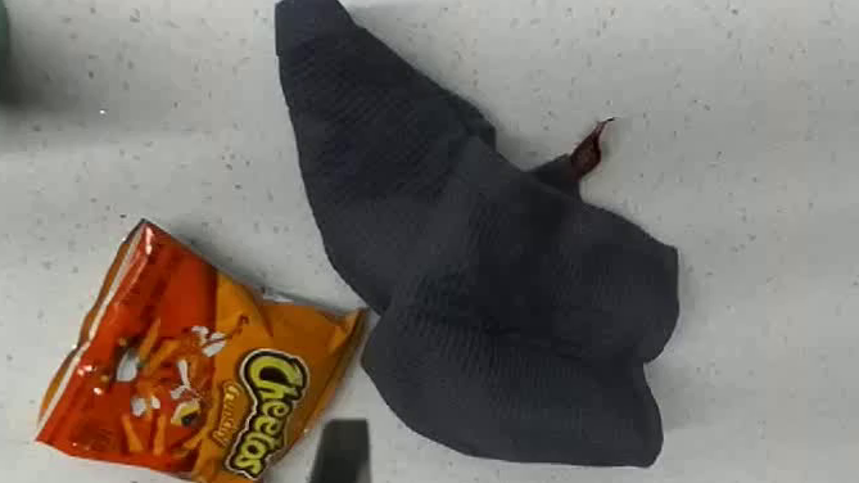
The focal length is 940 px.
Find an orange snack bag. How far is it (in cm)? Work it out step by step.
Location: (200, 371)
Opposite edges: (160, 471), (237, 283)
Span in the image = √((237 - 160)² + (471 - 283)²) = 203 px
Physical span ≈ 9.2 cm
Distance = focal length · physical span / span in the image = 940 · 9.2 / 203 = 42.6 cm
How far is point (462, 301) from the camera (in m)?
0.440
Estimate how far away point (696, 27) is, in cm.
43.0
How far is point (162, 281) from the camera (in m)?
0.401
